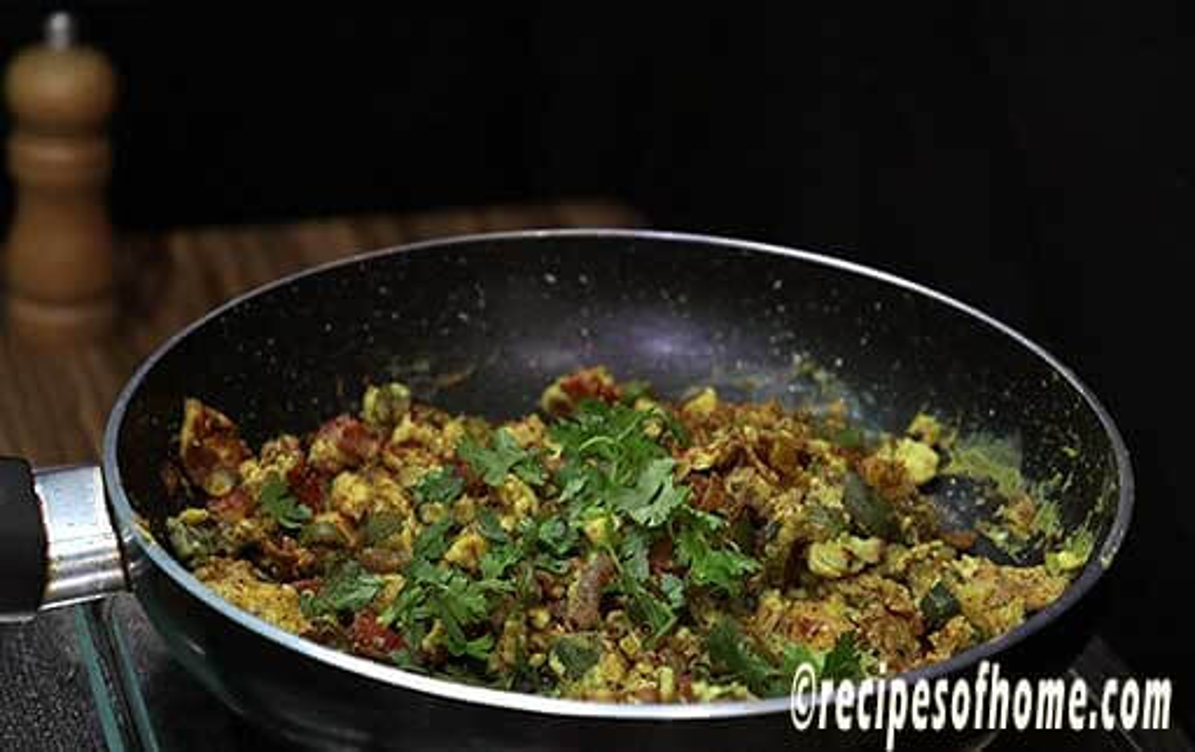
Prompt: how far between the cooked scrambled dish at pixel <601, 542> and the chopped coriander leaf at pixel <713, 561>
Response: About 1.2 in

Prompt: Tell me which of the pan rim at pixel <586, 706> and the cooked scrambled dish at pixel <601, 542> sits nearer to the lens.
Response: The pan rim

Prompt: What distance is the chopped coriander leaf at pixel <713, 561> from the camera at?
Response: About 28.4 in

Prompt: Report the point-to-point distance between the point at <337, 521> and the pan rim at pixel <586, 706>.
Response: About 5.8 in

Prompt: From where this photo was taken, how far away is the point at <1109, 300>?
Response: About 32.8 in

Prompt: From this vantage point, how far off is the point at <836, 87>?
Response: About 39.4 in

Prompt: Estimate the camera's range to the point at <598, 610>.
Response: About 28.4 in

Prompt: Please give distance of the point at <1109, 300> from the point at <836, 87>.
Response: About 7.7 in

